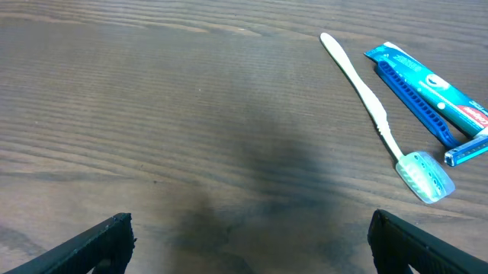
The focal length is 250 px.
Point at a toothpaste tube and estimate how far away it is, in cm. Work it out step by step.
Position in the image: (458, 107)
Edge pixels: (423, 97), (439, 77)
Apparent size = √((439 − 423)² + (97 − 77)²) = 26 px
Physical size ≈ 2.3 cm
Distance from the camera = focal length × physical size ÷ apparent size = 250 × 2.3 ÷ 26 = 22.1 cm
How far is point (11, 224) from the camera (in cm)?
18.0
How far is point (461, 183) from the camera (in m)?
0.187
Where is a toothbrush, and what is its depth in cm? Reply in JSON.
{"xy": [424, 176], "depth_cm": 17.8}
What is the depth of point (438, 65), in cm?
25.0
